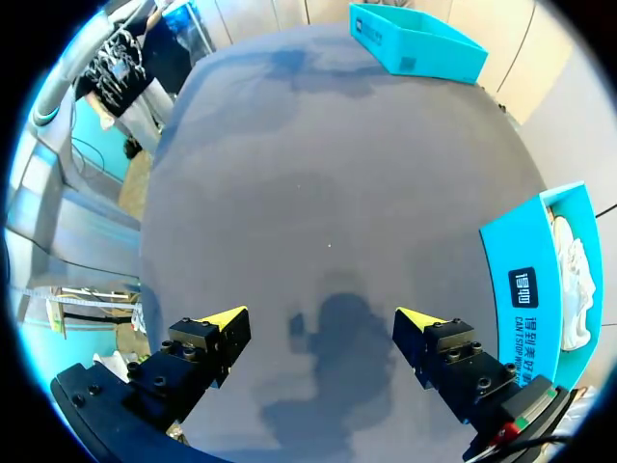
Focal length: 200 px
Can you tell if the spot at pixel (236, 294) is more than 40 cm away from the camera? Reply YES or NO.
NO
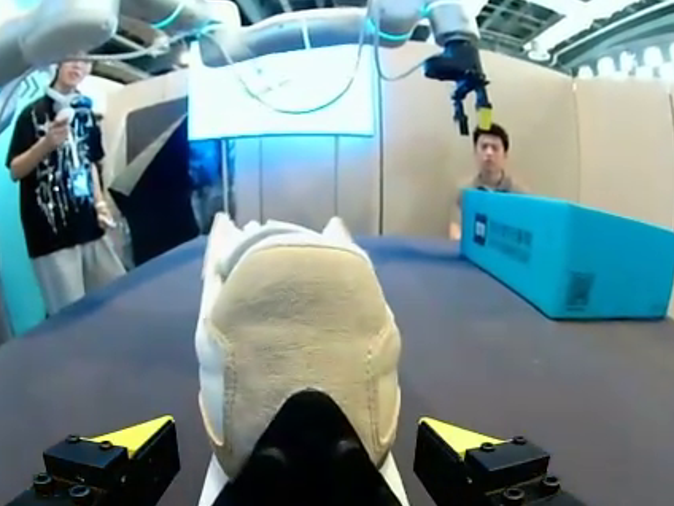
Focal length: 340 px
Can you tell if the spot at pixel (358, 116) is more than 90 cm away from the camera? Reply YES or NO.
YES
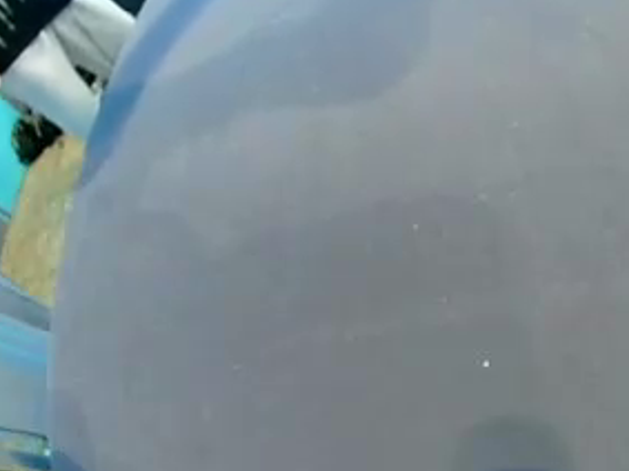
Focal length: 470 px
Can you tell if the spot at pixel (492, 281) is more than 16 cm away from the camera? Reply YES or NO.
YES
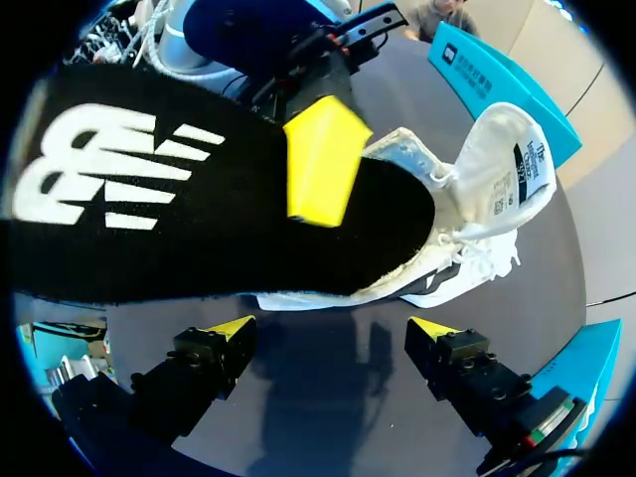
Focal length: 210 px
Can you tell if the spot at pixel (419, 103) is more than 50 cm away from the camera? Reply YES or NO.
NO
